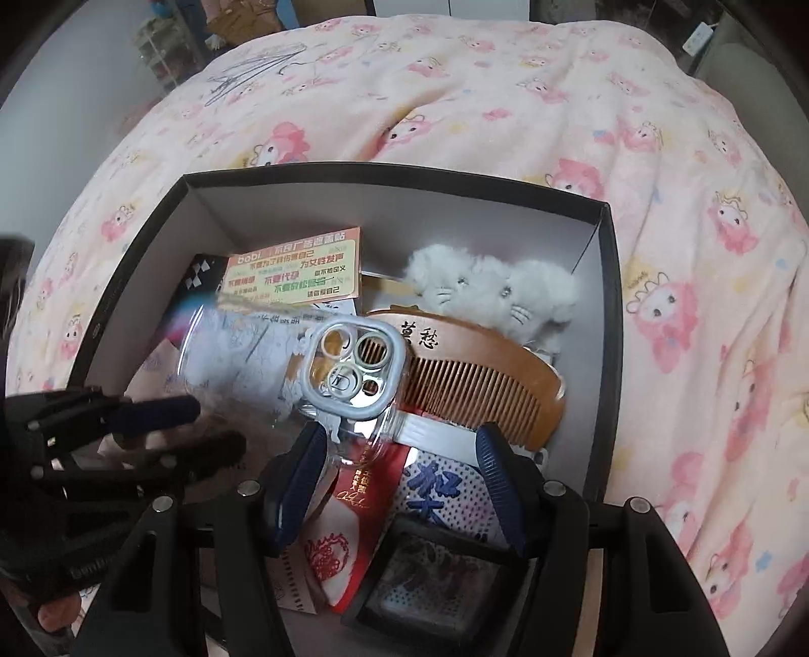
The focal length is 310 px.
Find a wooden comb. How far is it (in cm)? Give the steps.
Position in the image: (481, 374)
Endpoints: (449, 421), (479, 327)
Size in the image = sqrt((479 - 449)^2 + (421 - 327)^2) = 99 px
Actual size ≈ 5.0 cm
Depth = focal length * actual size / size in the image = 310 * 5.0 / 99 = 15.7 cm
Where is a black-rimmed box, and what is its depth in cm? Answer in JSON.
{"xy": [612, 283], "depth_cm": 10.7}
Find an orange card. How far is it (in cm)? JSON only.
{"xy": [299, 271], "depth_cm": 18.9}
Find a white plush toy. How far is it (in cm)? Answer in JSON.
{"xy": [496, 293], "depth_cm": 15.5}
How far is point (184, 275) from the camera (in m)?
0.212
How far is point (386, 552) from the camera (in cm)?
13.0
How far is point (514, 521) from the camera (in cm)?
6.8
